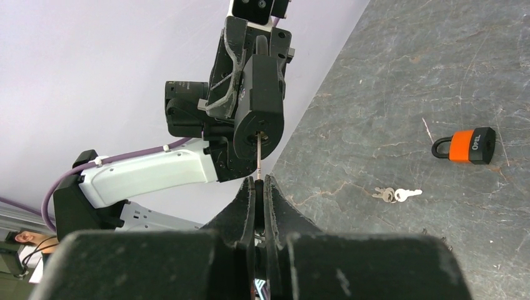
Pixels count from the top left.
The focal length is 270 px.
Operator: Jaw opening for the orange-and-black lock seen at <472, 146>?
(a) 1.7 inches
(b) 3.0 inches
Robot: (a) 1.7 inches
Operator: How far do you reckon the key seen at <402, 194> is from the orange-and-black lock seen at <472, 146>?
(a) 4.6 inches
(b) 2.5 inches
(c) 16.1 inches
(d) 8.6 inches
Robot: (a) 4.6 inches
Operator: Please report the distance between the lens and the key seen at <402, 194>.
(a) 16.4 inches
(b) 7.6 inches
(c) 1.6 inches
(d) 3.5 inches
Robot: (a) 16.4 inches
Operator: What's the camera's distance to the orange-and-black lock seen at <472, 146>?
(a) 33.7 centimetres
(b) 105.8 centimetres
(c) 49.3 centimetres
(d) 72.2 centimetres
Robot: (a) 33.7 centimetres
